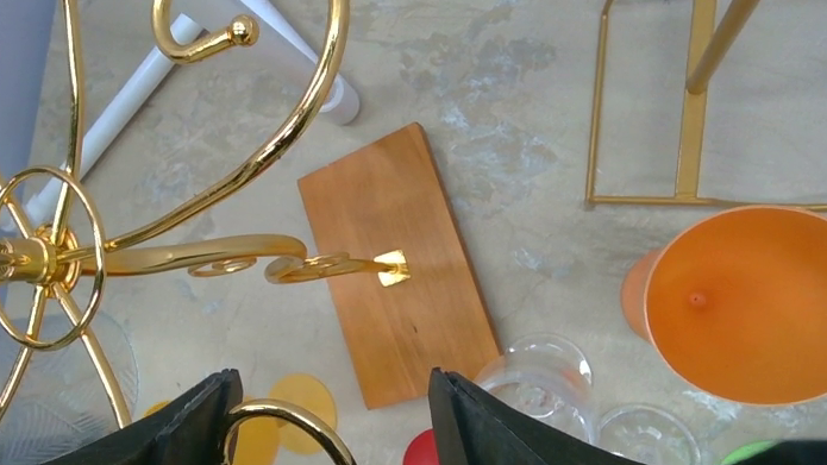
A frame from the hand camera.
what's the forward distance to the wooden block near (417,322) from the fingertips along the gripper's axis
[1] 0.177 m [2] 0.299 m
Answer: 1
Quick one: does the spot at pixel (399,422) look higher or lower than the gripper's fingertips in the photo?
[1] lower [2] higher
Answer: 1
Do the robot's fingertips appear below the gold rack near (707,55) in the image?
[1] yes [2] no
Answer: 1
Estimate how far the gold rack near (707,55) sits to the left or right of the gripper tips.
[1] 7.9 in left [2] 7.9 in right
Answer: 2
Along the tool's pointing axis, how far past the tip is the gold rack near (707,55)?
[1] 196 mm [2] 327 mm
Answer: 1
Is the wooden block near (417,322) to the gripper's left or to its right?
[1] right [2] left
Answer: 1
